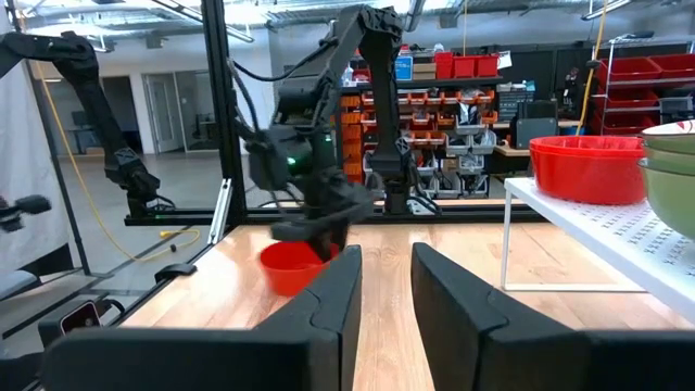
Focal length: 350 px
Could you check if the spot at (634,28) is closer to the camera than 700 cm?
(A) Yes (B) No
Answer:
(A)
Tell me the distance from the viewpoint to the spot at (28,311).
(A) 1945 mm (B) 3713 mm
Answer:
(A)
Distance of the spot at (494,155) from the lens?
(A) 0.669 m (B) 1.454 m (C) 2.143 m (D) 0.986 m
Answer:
(C)
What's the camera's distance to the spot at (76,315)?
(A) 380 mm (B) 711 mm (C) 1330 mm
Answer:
(A)
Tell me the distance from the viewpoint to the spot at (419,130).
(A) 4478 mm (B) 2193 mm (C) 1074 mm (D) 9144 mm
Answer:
(B)
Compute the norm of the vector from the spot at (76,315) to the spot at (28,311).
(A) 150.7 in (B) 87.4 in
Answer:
(B)
